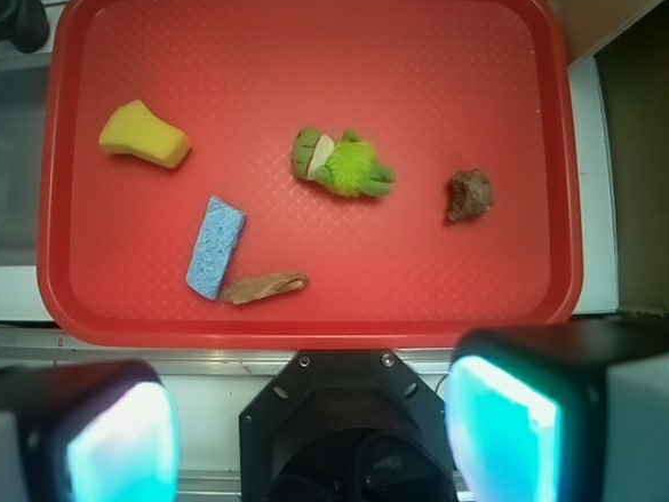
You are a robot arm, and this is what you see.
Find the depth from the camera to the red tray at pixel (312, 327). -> About 27.4 centimetres.
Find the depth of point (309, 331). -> About 27.1 centimetres.
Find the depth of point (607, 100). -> About 30.5 centimetres.
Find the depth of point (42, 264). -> About 25.6 centimetres.
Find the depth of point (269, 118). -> About 28.7 centimetres.
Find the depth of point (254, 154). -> About 28.5 centimetres.
